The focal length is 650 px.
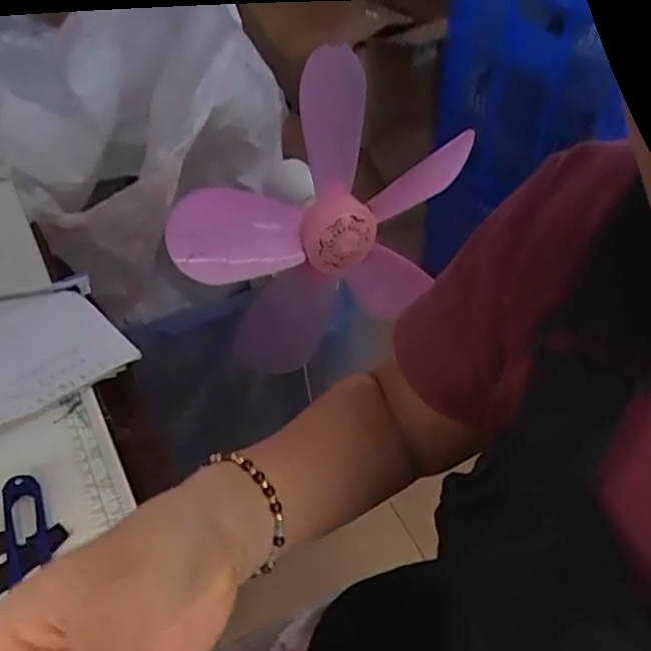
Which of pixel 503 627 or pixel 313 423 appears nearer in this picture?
pixel 503 627

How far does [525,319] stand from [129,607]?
0.591 feet

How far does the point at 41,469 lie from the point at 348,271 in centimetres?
30.9

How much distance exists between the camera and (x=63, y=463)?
1.361 feet

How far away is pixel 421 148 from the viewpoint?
161.7 centimetres

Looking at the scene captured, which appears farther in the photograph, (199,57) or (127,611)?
(199,57)

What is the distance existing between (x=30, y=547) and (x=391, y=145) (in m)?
1.306

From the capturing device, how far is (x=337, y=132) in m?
0.519

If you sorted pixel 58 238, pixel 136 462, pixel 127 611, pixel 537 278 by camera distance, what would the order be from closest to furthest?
pixel 127 611 < pixel 537 278 < pixel 136 462 < pixel 58 238

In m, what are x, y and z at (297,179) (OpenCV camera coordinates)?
(-0.027, -0.141, 0.630)

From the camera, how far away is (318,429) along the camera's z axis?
1.249 feet

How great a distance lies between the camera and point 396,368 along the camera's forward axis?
432mm

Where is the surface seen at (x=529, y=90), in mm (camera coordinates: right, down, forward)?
(344, -396, 1096)

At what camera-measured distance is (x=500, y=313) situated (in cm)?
27.9

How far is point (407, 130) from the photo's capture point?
1553 mm

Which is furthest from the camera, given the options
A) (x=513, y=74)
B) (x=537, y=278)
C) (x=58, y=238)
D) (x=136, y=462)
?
(x=513, y=74)

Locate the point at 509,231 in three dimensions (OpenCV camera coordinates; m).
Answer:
(0.080, -0.041, 0.284)

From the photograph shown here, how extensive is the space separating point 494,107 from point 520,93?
4.7cm

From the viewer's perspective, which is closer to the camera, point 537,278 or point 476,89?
point 537,278

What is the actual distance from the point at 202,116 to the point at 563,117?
813mm

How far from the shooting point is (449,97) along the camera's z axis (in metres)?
1.147

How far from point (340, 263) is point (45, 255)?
0.286 meters

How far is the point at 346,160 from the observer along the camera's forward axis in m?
0.543
